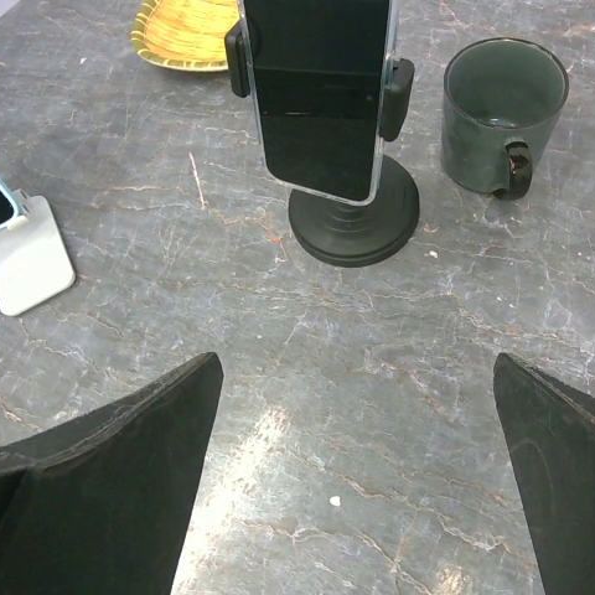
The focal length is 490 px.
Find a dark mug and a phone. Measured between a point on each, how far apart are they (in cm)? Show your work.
Dark mug: at (506, 86), depth ≈ 39.8 cm
Phone: at (319, 56), depth ≈ 23.0 cm
Difference in the image plane ≈ 15.2 cm
Depth difference = 39.8 - 23.0 = 16.8 cm
Straight-line distance = √(difference in the image plane² + depth difference²) = √(15.2² + 16.8²) = 22.7 cm
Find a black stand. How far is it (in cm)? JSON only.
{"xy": [343, 234], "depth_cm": 39.3}
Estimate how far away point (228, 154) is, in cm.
46.0
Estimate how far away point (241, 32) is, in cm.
23.4
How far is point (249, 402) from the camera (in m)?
0.36
